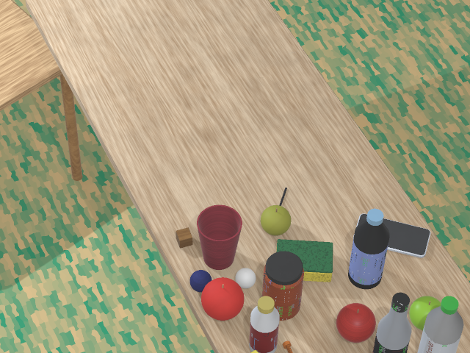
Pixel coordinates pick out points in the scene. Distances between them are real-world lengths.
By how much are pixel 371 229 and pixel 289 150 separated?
0.395m

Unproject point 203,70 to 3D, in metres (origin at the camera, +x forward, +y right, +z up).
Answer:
(2.854, -0.069, 0.233)

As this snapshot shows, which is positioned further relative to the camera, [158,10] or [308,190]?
[158,10]

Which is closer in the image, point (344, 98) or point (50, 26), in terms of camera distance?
point (50, 26)

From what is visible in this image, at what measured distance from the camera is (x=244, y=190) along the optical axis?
104.15 inches

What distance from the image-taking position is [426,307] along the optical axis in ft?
7.882

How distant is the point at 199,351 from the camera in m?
3.170

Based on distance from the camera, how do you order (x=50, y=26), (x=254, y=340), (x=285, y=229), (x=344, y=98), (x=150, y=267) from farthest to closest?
(x=344, y=98), (x=150, y=267), (x=50, y=26), (x=285, y=229), (x=254, y=340)

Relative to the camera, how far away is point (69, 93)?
10.584ft

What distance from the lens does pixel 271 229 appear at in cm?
254.1

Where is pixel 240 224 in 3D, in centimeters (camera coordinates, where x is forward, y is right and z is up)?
(245.1, 1.0, -9.2)

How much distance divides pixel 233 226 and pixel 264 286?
0.161 metres

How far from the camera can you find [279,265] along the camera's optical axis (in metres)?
2.366

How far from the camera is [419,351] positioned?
7.715 ft

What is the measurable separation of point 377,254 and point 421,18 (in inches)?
65.61

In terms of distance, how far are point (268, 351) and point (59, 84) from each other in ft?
5.140

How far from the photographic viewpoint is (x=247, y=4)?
299.1 centimetres
